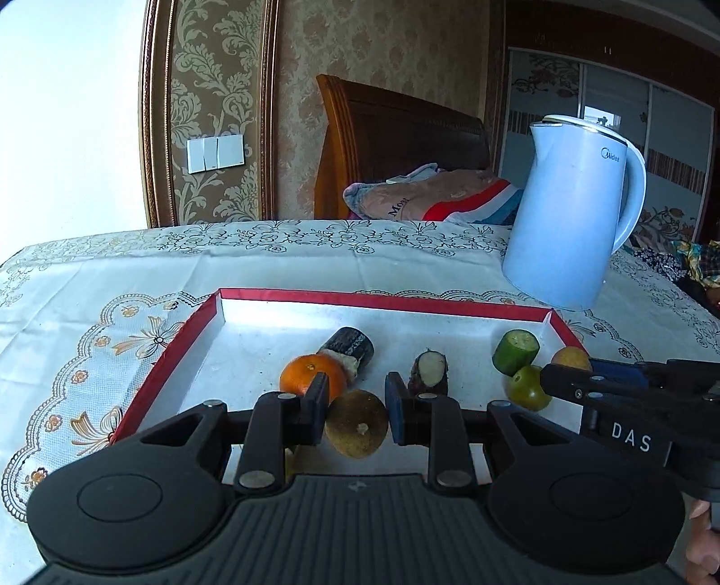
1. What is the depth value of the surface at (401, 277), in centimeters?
40.0 centimeters.
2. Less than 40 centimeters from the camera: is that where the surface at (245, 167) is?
No.
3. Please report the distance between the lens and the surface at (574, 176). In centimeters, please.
31.2 centimeters.
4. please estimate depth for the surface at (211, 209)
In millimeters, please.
854 millimeters.
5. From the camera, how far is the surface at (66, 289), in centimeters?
32.1 centimeters.
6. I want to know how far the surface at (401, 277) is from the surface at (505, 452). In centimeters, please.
33.6 centimeters.
